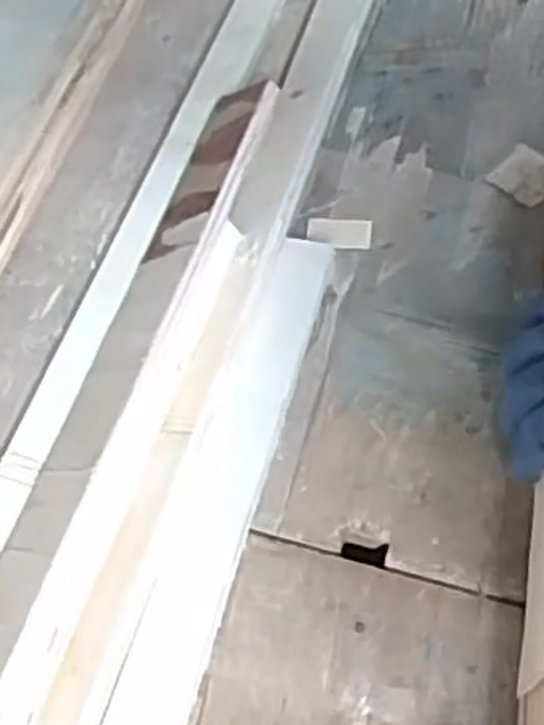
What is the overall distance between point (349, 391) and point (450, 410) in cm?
5.8

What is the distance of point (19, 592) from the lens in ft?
1.49

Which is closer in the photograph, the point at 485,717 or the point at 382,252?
the point at 485,717

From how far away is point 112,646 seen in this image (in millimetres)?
460

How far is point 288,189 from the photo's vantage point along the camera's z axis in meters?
0.59

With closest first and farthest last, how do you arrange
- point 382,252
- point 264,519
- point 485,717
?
1. point 485,717
2. point 264,519
3. point 382,252

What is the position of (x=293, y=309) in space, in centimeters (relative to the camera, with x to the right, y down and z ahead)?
(1.3, -3.2, 57.0)

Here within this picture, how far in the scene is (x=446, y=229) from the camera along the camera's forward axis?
60.0 centimetres

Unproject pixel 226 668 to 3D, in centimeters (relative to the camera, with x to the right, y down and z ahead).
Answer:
(-2.2, 15.2, 47.2)

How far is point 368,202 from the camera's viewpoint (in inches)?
24.21

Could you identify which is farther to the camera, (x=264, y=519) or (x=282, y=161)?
(x=282, y=161)

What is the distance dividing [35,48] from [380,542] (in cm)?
38.3

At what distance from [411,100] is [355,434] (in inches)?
10.06

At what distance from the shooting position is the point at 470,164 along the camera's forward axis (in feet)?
2.05

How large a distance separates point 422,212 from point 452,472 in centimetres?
18.1

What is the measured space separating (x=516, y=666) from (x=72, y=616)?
0.21 meters

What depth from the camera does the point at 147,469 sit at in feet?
1.61

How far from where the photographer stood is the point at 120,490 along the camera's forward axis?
1.562 ft

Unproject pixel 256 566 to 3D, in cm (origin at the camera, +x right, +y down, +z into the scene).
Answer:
(-0.8, 10.7, 49.8)

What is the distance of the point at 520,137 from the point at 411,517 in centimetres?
27.6

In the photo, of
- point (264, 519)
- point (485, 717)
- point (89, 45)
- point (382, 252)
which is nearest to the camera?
point (485, 717)

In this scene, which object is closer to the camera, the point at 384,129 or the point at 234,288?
the point at 234,288

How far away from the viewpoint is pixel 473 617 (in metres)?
0.48
